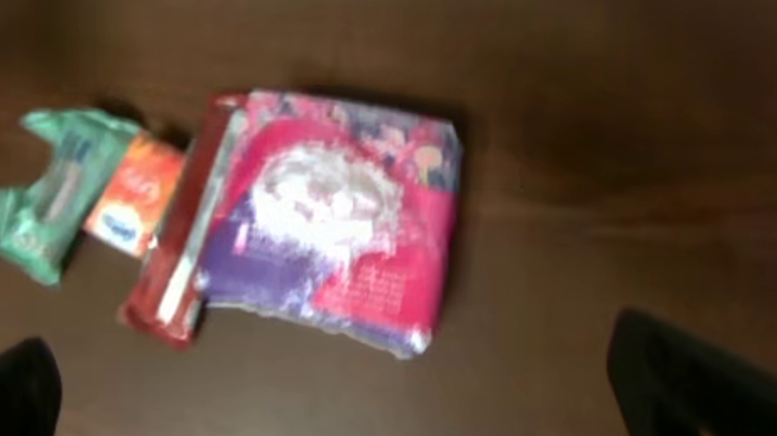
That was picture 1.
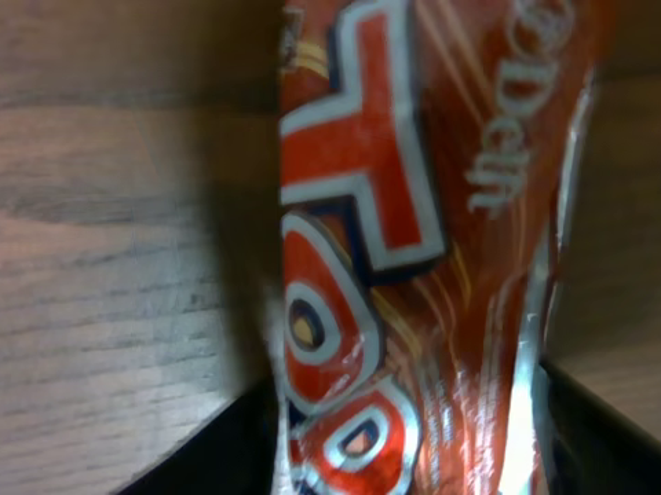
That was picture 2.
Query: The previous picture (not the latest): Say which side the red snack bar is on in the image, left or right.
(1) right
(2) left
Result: 2
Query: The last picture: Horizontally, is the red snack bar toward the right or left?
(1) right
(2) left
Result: 1
